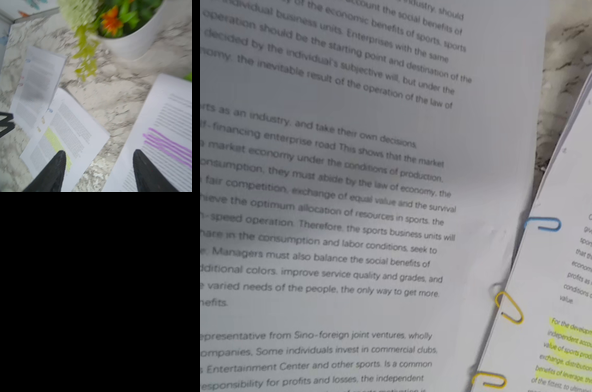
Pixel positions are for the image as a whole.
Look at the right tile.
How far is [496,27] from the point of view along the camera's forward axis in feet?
0.541

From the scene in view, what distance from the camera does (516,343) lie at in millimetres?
171

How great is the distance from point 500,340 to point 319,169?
0.114m

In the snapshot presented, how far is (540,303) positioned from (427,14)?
14.2 cm

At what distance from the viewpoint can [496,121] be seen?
167 millimetres

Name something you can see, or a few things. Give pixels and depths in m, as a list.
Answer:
- blue clip (543, 223): 0.168 m
- yellow clip (509, 306): 0.170 m

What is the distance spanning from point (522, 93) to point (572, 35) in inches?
1.65

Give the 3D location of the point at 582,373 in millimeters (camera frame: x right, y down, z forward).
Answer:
(104, 96, 173)

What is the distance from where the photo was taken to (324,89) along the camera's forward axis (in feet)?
0.543

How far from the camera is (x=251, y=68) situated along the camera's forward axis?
0.542 ft

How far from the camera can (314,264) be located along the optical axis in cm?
16.8

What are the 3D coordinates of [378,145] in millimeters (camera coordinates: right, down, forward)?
(-5, -20, 167)

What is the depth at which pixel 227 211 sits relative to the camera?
0.167m

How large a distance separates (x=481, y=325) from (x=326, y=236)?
0.082 meters

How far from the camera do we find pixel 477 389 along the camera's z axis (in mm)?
171
